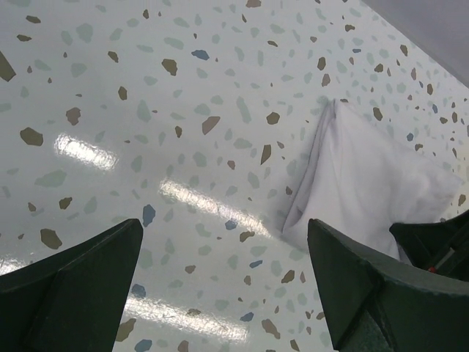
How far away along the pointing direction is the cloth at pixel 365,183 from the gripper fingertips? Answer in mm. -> 173 mm
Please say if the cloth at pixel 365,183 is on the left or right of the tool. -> right
